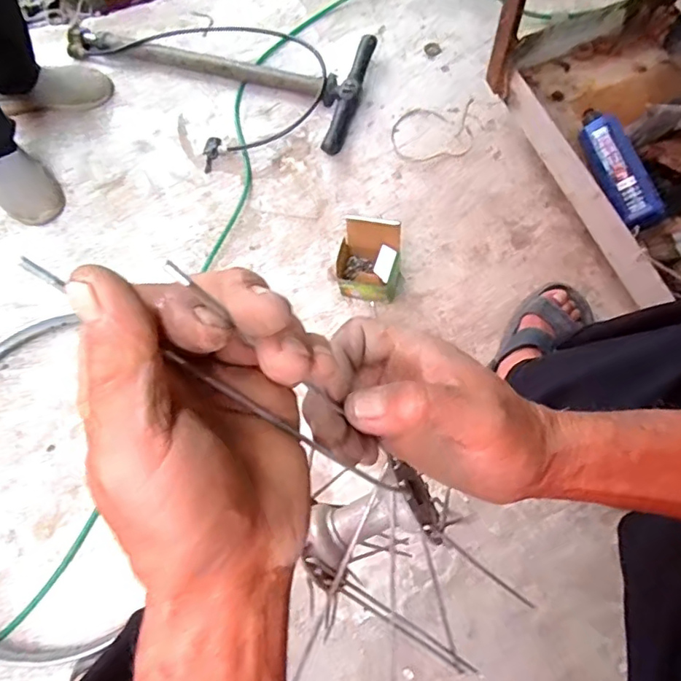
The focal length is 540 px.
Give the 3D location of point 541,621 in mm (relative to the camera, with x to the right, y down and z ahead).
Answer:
(267, 374, 712)

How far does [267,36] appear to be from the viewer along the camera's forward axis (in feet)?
3.479

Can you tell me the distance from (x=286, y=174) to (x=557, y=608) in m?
0.808

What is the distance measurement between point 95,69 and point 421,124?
674mm

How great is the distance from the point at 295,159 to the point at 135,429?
2.901 ft

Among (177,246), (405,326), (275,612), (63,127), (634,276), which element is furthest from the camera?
(63,127)

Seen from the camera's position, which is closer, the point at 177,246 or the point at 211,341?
the point at 211,341

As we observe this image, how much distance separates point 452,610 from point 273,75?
0.940 m

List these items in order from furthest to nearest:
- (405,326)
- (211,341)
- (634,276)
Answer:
(405,326), (634,276), (211,341)

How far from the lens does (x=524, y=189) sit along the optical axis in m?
0.907

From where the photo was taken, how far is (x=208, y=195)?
0.976 meters

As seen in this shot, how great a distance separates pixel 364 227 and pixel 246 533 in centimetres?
65.7

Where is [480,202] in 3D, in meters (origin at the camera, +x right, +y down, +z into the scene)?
(0.238, -0.235, 0.909)

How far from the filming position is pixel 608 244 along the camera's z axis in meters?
0.755

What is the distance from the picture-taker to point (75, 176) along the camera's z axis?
1031mm

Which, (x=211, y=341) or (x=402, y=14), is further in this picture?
(x=402, y=14)

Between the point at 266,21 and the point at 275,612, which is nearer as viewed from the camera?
the point at 275,612

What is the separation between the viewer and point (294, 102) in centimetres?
100.0

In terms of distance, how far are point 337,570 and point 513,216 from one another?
2.343 feet

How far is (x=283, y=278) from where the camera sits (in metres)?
0.901

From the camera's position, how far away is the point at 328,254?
2.982 ft

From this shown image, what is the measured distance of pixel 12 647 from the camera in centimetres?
76.3

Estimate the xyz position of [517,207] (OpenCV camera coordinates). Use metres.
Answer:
(0.295, -0.222, 0.894)
